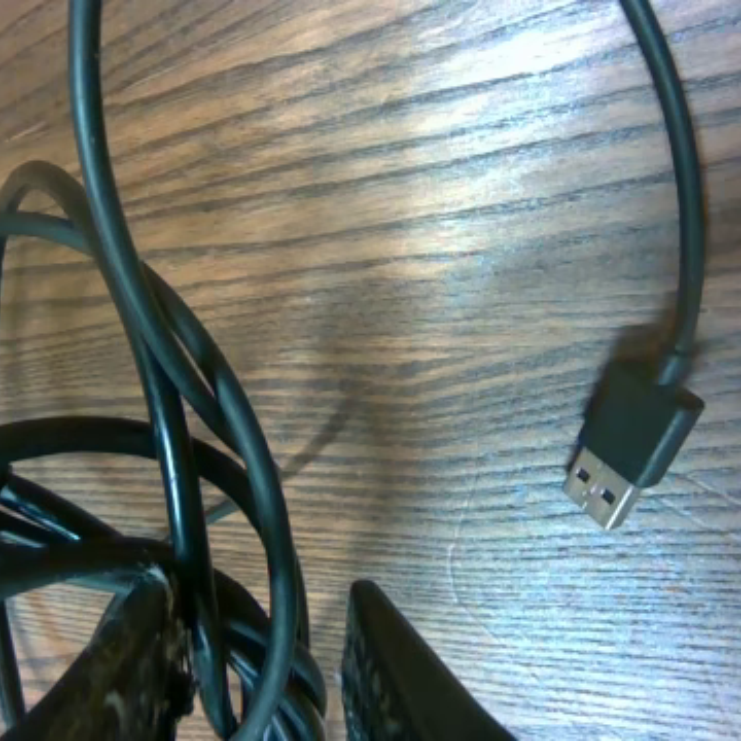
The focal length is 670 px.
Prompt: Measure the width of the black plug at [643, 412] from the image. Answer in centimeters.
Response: About 1.6 centimeters, judging by the image.

